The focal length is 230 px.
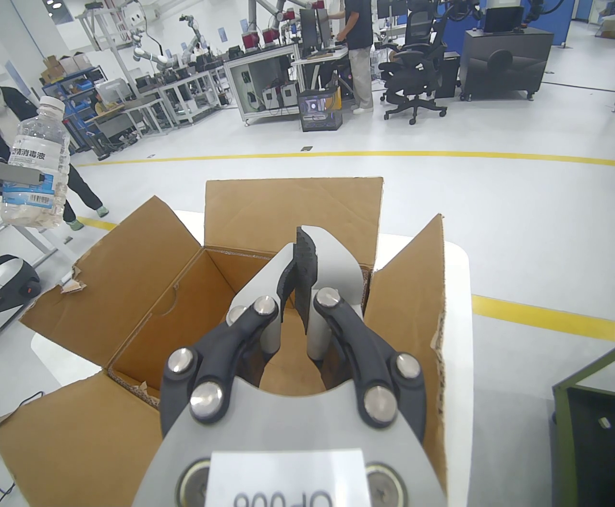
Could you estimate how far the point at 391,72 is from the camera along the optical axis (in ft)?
7.930

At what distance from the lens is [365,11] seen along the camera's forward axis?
2.135 metres

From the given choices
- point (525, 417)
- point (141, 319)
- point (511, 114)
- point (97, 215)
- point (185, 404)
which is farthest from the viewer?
point (97, 215)

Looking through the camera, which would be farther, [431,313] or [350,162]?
[350,162]

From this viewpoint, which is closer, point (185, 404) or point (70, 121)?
point (185, 404)

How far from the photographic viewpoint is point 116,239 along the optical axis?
316mm

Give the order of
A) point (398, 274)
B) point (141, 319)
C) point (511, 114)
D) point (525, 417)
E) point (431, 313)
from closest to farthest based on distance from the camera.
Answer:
1. point (431, 313)
2. point (398, 274)
3. point (141, 319)
4. point (525, 417)
5. point (511, 114)

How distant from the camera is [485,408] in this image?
0.721m

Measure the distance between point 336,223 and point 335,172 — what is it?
6.000ft

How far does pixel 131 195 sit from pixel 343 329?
336.6 cm

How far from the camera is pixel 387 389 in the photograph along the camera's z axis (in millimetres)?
61

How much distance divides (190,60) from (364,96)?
12.806 ft

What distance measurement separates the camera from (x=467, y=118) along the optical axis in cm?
218.2

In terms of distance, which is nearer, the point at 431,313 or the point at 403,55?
the point at 431,313

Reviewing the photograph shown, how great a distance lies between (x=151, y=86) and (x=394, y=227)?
5.484 m

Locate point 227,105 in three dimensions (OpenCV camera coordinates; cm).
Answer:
(-149.3, -304.2, 484.5)

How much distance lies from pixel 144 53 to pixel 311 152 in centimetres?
416.6

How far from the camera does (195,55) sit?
441.3cm

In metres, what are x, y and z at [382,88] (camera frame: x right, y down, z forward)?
(1.259, -2.344, 3.254)

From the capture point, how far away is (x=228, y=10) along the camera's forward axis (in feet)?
13.910

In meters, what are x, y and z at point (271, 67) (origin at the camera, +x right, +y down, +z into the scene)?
(-0.372, -2.610, 3.229)

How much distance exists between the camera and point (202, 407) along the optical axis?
0.179 feet

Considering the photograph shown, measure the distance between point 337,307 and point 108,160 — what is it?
222.42 inches
